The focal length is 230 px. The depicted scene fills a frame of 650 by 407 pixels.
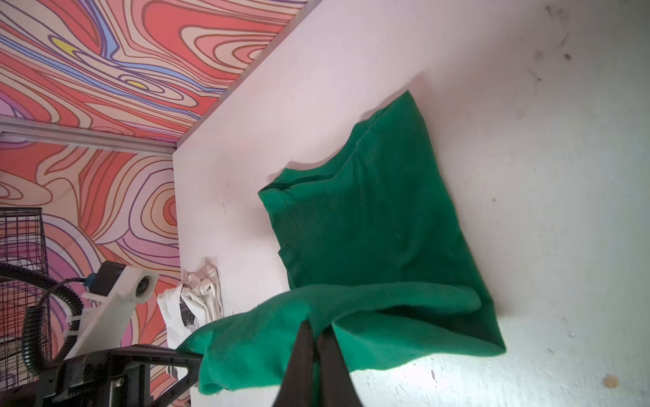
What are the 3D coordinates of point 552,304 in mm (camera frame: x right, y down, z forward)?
(166, 65, 156)

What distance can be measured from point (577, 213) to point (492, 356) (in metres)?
0.11

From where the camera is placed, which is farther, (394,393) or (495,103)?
(394,393)

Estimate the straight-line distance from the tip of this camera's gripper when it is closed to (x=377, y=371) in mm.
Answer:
206

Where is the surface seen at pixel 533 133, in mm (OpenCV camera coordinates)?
(157, -46, 161)

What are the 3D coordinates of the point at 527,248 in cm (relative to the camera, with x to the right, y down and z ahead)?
(15.6, 3.1, 16.4)

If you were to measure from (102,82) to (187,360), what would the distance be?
52.4 cm

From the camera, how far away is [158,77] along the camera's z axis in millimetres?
452

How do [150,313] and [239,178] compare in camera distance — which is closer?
[239,178]

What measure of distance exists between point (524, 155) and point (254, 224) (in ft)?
1.18

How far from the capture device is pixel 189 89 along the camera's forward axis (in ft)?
1.62

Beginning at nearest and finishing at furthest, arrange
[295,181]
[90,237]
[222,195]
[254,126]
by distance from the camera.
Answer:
[295,181] < [254,126] < [222,195] < [90,237]

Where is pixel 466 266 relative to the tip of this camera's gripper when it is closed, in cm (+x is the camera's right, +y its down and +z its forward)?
(12.6, -0.2, 9.0)

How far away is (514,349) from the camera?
6.70 inches

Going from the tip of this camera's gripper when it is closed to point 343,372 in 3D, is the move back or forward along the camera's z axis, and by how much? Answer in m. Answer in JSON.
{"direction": "back", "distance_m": 0.029}

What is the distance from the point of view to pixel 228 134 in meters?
0.47

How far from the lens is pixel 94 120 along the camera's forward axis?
0.57m

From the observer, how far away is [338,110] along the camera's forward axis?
0.28 metres

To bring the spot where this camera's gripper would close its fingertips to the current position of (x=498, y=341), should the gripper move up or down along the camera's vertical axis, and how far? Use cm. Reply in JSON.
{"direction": "down", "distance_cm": 4.8}

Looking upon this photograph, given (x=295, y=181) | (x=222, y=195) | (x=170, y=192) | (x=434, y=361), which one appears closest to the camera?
(x=434, y=361)

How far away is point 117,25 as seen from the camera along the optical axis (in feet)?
1.12

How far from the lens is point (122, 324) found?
0.775 ft

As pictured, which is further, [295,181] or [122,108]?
[122,108]

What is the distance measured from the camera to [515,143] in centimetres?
16.8

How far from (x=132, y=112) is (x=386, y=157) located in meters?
0.63

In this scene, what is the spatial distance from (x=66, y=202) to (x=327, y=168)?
2.271 feet

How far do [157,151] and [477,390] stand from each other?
86.4 cm
